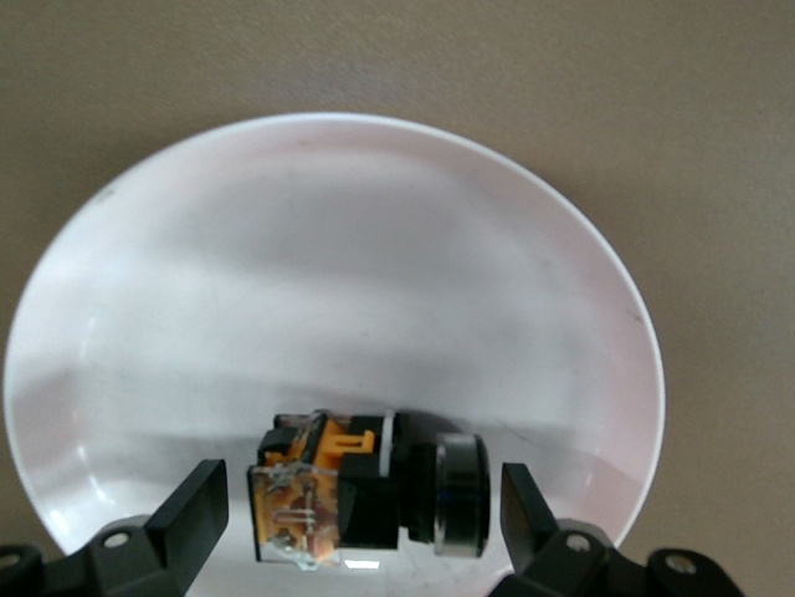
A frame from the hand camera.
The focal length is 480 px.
quick check: the plate located at [296, 261] left or right of the tool tip left
Vertically, in the gripper's view, how far is the plate located at [296, 261] from the jaws' center line? up by 7.3 centimeters
what depth is the plate located at [296, 261] at 13.6 centimeters
